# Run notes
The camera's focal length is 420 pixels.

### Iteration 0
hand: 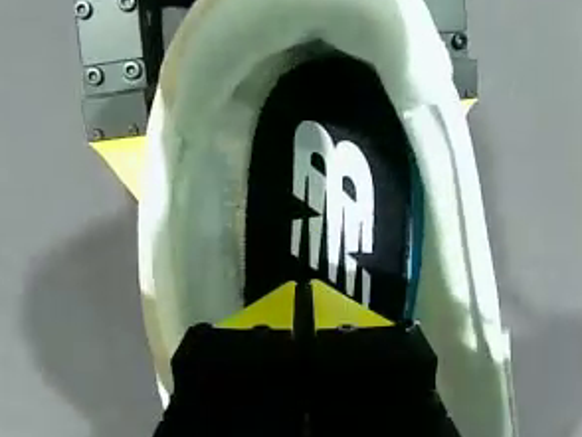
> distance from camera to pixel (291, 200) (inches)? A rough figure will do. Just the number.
5

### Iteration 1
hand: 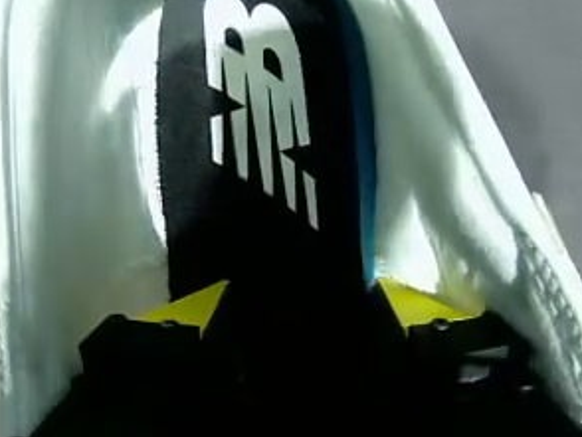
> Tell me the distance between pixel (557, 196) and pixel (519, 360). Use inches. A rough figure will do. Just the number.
4
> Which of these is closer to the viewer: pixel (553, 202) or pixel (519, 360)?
pixel (519, 360)

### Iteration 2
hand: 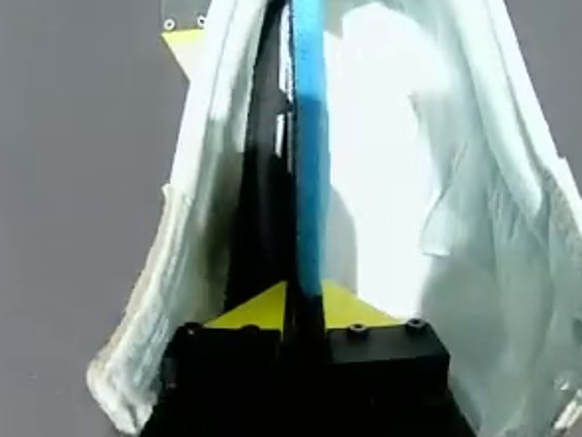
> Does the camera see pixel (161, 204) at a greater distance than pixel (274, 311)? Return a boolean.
true
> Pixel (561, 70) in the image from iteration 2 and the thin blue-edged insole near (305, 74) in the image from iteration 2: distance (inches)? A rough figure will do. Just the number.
6

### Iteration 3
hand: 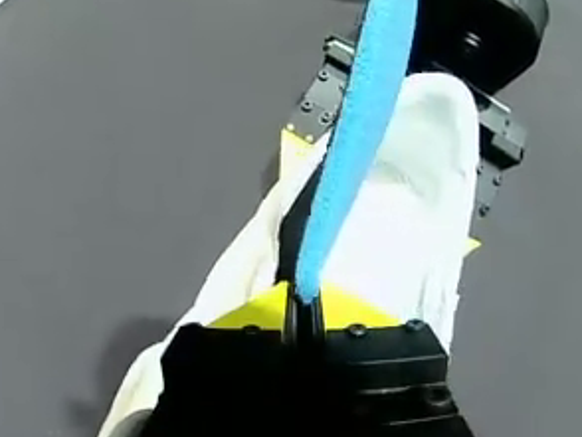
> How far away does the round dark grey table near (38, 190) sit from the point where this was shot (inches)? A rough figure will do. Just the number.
9
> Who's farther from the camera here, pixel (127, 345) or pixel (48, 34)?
pixel (48, 34)
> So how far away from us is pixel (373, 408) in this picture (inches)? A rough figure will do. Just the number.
3
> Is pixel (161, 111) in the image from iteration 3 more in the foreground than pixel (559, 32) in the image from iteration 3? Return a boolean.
true

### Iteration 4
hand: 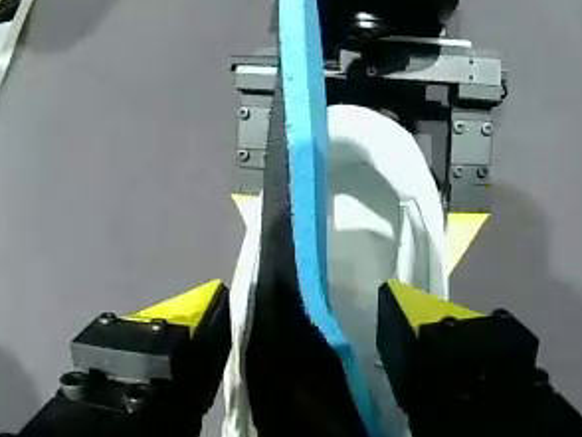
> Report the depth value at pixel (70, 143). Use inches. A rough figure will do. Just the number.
12
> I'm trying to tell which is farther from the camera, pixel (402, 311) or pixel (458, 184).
pixel (458, 184)
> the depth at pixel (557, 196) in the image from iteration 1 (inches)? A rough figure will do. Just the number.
6

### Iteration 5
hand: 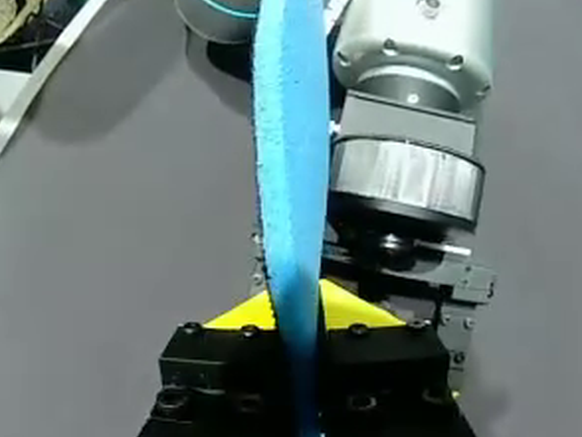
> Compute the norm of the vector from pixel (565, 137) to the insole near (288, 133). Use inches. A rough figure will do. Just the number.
13
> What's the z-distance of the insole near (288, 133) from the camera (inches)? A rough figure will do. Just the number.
3
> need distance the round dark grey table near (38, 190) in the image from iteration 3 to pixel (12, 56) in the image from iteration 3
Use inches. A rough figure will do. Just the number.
5
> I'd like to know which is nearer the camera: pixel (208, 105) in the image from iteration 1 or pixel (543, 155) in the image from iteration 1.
pixel (208, 105) in the image from iteration 1
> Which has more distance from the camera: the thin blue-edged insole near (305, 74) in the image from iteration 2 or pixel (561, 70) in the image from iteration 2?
pixel (561, 70) in the image from iteration 2
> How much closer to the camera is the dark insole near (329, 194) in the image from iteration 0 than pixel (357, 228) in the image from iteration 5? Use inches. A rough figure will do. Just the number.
2
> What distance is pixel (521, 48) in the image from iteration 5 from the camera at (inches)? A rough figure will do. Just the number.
14
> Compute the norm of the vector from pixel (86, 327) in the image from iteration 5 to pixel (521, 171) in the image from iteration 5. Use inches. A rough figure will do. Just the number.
14
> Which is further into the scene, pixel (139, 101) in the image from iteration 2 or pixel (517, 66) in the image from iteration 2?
pixel (139, 101) in the image from iteration 2
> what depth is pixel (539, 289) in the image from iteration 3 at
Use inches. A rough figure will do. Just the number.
10
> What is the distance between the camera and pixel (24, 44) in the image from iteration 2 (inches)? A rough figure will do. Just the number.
7
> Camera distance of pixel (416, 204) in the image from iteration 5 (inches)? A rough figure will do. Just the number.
6
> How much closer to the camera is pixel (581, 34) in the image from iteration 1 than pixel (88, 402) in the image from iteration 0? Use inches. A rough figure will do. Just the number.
2
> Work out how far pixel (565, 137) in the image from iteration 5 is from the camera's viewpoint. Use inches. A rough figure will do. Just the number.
12
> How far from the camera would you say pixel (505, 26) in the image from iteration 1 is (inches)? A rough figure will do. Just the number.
5
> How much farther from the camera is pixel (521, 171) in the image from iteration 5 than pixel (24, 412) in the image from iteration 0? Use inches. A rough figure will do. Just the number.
5
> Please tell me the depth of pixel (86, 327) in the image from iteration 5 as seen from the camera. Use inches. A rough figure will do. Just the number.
11
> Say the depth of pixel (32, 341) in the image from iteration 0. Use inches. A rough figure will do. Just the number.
7
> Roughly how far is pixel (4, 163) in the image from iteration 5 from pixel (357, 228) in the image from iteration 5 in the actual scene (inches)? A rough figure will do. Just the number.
14
